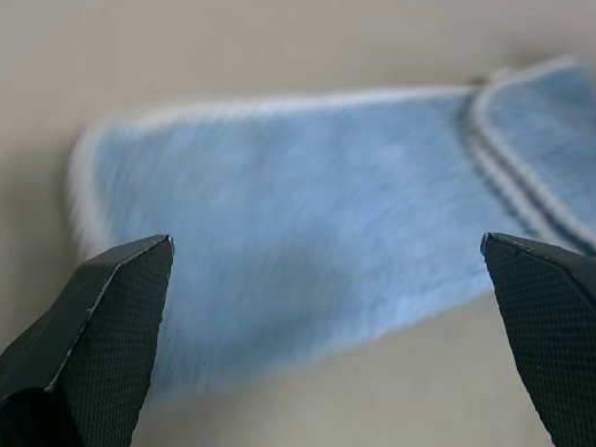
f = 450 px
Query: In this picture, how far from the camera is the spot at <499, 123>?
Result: About 0.254m
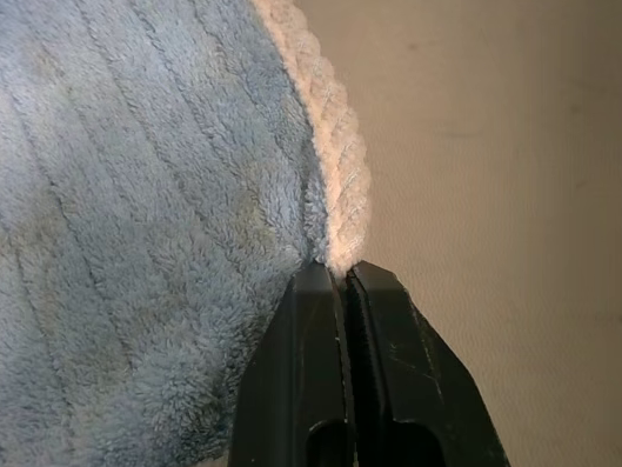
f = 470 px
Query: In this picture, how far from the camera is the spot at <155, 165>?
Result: About 0.103m
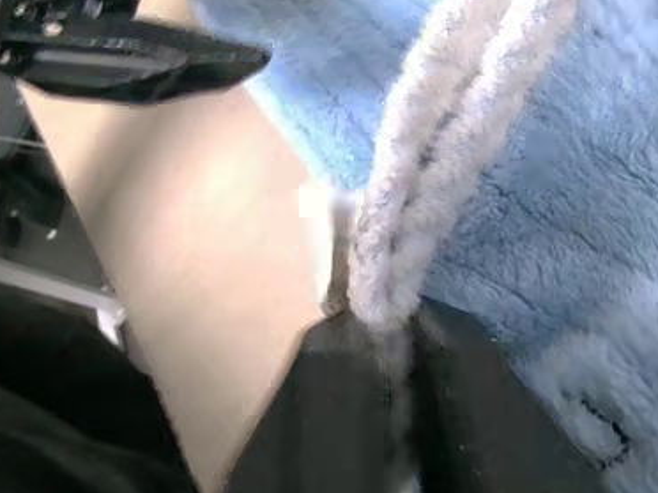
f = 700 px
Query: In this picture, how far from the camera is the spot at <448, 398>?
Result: About 0.071m
